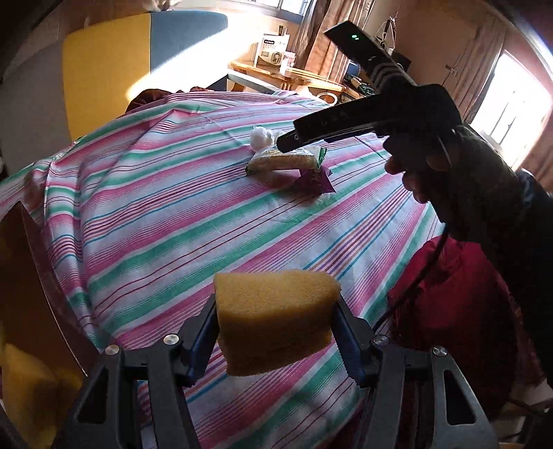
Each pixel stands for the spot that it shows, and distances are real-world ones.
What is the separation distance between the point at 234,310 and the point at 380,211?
29.3cm

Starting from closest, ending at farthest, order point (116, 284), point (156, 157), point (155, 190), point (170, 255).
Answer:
point (116, 284) < point (170, 255) < point (155, 190) < point (156, 157)

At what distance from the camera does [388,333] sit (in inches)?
7.20

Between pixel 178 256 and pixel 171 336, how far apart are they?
125 mm

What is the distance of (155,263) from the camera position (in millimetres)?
174

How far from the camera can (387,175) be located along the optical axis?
39.6 centimetres

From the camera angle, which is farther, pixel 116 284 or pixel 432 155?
pixel 116 284

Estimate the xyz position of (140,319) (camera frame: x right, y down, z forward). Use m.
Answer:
(-0.109, 0.063, 0.138)

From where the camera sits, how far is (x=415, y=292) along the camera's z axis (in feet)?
0.65

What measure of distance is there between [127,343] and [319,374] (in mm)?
156

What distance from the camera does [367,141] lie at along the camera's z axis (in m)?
0.50

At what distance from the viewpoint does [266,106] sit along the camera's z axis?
48.4 cm

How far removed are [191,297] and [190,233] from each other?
0.07 meters

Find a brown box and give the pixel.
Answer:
(31,276)

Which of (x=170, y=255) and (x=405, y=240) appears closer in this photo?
(x=170, y=255)

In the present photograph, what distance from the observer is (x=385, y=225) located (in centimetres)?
28.5

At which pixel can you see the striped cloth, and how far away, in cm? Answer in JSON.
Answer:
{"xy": [172, 221], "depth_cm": 20.7}

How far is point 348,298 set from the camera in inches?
7.73

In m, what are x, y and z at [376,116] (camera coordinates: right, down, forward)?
(0.068, -0.085, 0.113)
